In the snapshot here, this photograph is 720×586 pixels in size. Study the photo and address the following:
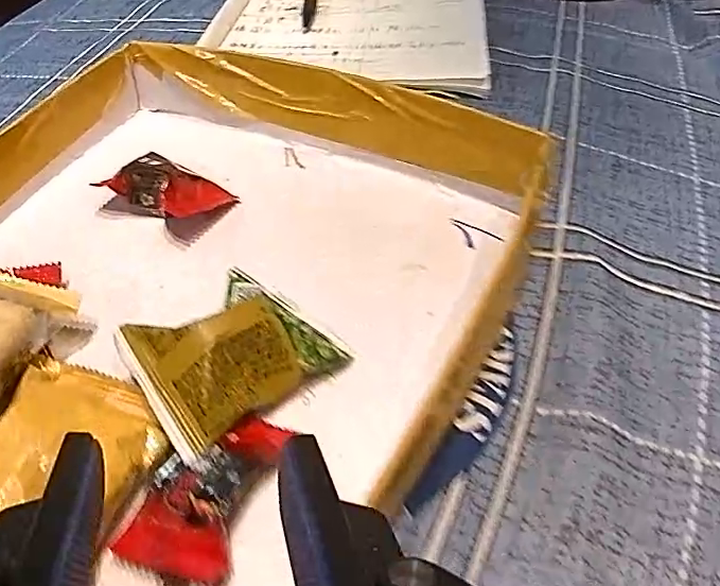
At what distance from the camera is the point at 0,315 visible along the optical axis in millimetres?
190

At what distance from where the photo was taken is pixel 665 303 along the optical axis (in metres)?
0.240

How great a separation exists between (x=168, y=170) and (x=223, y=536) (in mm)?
159

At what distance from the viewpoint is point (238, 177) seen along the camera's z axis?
11.41 inches

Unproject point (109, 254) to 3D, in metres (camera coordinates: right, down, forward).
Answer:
(-0.104, -0.016, 0.260)

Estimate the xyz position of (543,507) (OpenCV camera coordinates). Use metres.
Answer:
(0.059, 0.064, 0.187)

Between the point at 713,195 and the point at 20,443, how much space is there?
0.308 metres

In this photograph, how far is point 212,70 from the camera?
11.89 inches

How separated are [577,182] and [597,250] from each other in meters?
0.043

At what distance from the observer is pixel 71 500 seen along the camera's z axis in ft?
0.288

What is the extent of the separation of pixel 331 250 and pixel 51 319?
110mm

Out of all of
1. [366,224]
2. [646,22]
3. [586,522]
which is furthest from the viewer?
[646,22]

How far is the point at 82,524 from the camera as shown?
86 millimetres

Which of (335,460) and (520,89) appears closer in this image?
(335,460)

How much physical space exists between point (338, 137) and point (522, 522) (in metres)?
0.186

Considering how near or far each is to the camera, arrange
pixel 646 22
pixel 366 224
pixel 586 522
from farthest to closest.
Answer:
1. pixel 646 22
2. pixel 366 224
3. pixel 586 522

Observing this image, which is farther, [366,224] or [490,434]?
[366,224]

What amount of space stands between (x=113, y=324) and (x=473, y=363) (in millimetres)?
133

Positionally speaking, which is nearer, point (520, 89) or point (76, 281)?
point (76, 281)

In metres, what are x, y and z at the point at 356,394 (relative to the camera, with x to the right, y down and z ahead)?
(-0.001, 0.033, 0.214)

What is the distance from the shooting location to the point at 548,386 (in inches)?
8.52

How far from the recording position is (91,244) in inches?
10.38

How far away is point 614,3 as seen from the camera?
424 mm
